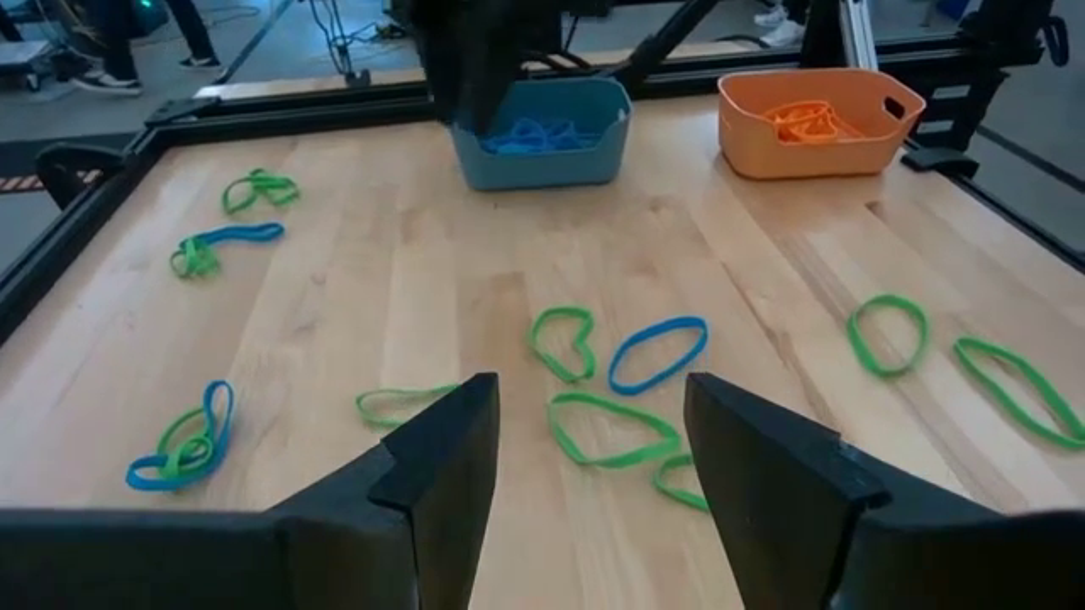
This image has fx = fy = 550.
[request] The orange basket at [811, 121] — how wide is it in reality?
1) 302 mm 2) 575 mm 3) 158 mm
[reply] 3
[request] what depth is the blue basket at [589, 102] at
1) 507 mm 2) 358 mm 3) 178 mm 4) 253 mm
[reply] 1
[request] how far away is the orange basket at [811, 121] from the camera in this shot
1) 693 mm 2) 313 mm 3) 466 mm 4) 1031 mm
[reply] 3
